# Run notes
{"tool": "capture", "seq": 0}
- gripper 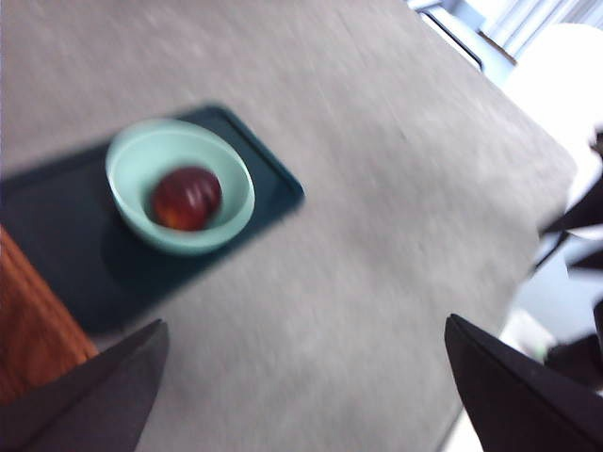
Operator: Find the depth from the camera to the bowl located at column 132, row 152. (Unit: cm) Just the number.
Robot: 37.4
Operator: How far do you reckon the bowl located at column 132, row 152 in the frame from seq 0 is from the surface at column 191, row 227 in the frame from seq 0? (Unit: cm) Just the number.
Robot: 8.3
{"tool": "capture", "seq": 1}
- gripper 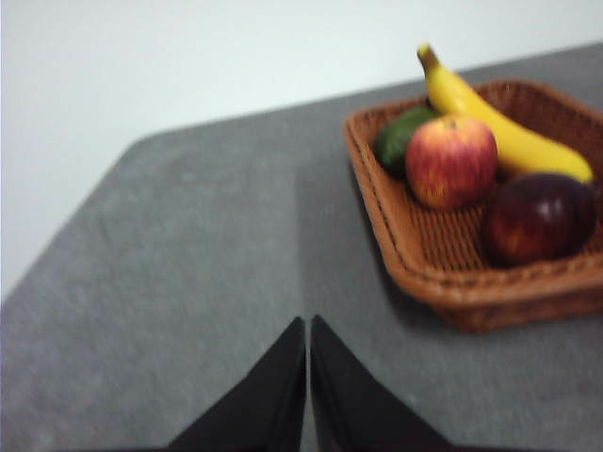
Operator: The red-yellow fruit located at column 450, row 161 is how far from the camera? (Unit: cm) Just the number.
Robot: 31.1
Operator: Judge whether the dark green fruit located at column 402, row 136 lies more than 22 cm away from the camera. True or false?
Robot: True.
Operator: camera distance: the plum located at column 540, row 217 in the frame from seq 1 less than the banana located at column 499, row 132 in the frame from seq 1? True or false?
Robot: True.
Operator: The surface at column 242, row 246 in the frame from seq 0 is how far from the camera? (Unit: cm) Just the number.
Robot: 42.9
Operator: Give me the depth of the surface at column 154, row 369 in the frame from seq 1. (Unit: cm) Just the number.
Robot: 28.0
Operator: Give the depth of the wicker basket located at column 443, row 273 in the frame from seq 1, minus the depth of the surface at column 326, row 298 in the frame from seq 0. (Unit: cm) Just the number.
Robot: -21.9
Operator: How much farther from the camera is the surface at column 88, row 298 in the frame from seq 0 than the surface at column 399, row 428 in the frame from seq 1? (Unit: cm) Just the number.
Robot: 27.1
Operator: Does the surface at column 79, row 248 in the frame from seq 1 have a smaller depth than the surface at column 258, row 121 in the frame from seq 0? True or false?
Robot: True.
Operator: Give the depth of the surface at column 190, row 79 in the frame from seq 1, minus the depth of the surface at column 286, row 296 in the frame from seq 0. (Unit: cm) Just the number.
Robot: 25.3
